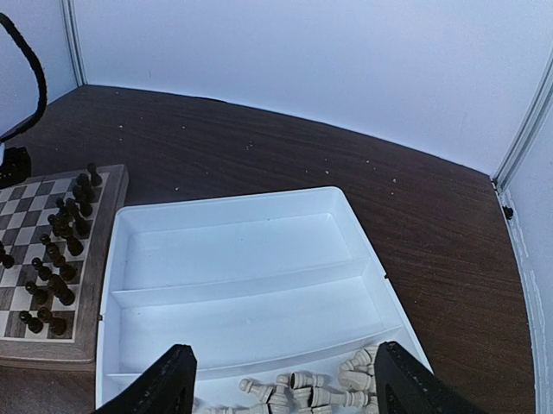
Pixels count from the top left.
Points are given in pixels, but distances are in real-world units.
what is distance between pixel (x=257, y=287) and pixel (x=499, y=122)
Approx. 55.2 centimeters.
Relative to the camera, is pixel (x=499, y=122) nearer than pixel (x=240, y=100)?
Yep.
Less than 20 centimeters from the camera: is that where pixel (x=94, y=130) is?
Nope.
What's the distance to pixel (x=481, y=93) from the camera position?
Approx. 44.0 centimeters.
